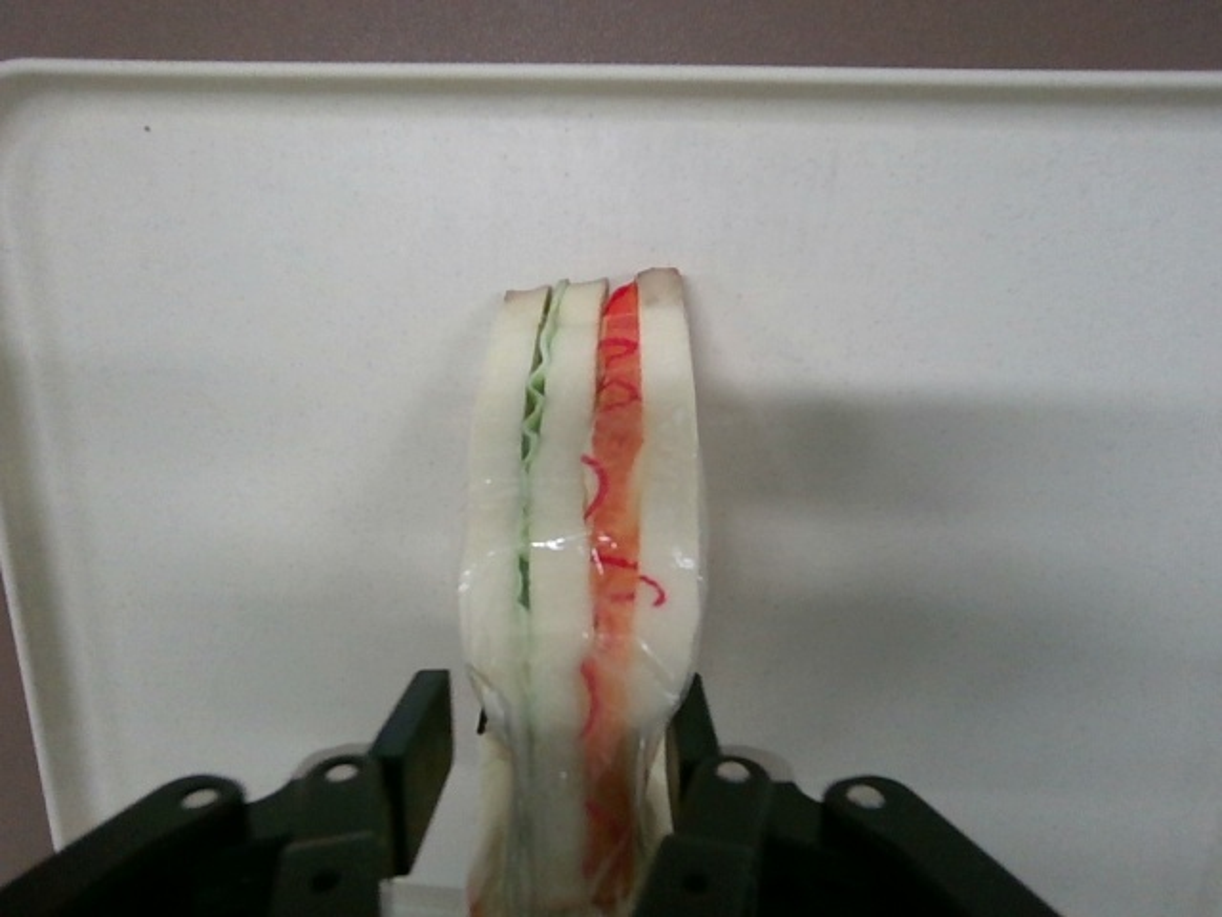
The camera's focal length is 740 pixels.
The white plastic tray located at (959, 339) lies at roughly 19 centimetres from the camera.
